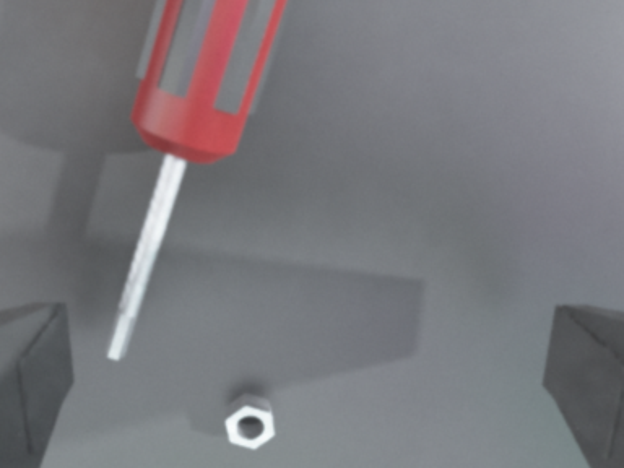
1. The nut located at (251, 431) — depth?
The nut located at (251, 431) sits about 12.7 cm away.
2. From this vantage point, how far off is point (389, 459)?
Looks like 13.7 cm.
3. What distance separates the screwdriver located at (225, 7) from the camera?
Somewhere near 8.1 cm.
